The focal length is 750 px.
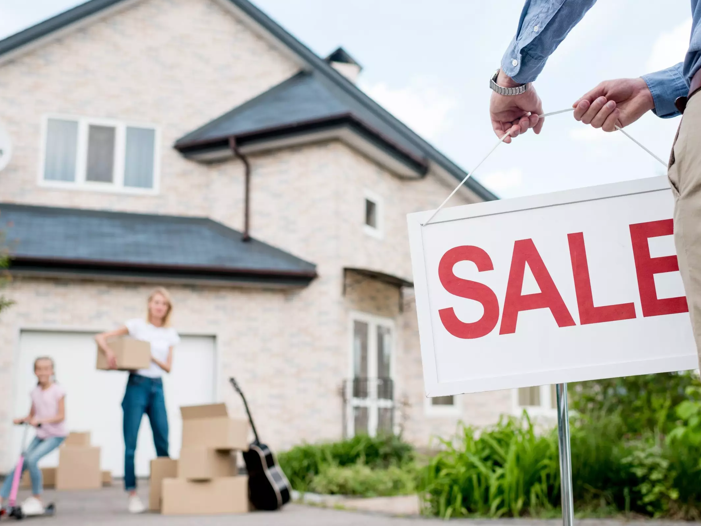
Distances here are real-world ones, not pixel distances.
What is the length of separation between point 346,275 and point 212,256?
226cm

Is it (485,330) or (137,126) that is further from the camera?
(137,126)

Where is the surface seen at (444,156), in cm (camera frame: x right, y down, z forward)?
(204, -229, 1634)

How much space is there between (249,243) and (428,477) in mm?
7497

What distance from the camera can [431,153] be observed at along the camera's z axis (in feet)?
52.7

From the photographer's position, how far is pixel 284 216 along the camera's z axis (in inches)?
517

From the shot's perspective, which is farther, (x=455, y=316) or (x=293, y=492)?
(x=293, y=492)

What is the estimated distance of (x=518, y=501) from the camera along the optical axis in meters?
5.72

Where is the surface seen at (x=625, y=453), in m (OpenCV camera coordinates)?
(2.16, 1.49, 5.92)

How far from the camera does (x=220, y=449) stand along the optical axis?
271 inches

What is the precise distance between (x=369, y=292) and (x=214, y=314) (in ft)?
9.29

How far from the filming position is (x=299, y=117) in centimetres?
1307

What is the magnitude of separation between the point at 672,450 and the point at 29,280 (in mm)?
9475

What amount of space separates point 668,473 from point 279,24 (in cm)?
1224

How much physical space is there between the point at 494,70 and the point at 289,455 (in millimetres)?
8818

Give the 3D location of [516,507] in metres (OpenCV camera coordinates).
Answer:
(1.26, 1.85, 5.70)

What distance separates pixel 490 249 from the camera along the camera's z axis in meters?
1.82

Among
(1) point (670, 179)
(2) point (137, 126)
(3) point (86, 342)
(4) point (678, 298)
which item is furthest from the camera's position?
(2) point (137, 126)

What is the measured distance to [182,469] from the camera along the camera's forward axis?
22.2ft

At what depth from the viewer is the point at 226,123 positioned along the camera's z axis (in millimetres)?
14056

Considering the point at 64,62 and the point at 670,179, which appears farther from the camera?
the point at 64,62

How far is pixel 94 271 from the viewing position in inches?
454

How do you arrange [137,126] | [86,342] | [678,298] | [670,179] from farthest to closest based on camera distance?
[137,126] > [86,342] > [678,298] > [670,179]
